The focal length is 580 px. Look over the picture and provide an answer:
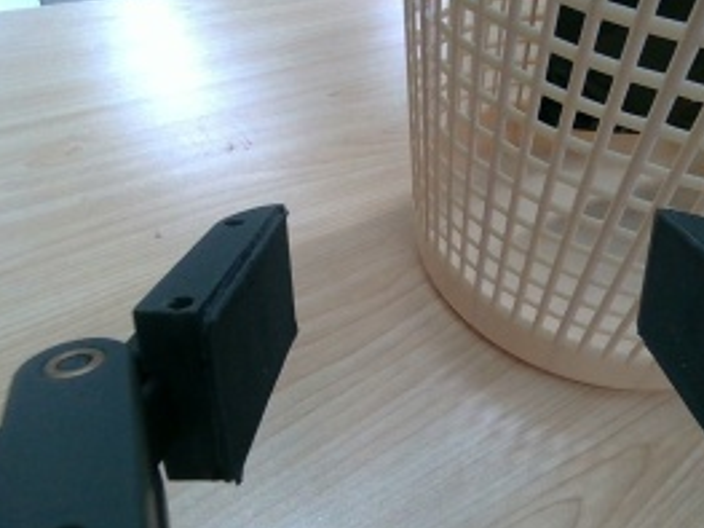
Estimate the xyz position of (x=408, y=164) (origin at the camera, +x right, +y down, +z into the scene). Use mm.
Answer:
(34, -59, 344)

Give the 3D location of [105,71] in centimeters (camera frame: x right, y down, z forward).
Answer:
(-16.0, -12.7, 40.8)

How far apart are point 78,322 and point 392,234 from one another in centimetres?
14.5

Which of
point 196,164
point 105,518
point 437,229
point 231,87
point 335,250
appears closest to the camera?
point 105,518

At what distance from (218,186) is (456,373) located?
0.166 metres

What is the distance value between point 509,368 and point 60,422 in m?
0.204

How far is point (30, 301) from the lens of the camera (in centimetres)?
26.7

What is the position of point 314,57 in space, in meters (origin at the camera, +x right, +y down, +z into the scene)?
(-0.026, -0.151, 0.434)

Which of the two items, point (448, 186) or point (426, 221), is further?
point (426, 221)

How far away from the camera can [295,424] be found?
0.225m

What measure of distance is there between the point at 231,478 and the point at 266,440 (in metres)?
0.140

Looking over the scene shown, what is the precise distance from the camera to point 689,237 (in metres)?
0.089

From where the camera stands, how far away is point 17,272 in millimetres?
278

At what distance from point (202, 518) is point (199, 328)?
149 mm

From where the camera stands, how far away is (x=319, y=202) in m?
0.317

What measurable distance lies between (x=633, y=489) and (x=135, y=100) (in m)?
0.351

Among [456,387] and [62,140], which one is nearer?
[456,387]

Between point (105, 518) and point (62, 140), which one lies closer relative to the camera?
point (105, 518)

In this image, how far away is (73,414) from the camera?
0.067 metres

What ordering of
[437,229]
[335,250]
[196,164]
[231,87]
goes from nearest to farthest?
[437,229] → [335,250] → [196,164] → [231,87]

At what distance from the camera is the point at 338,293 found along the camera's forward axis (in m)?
0.272

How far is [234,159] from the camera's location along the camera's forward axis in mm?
342

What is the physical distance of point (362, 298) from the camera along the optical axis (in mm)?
270
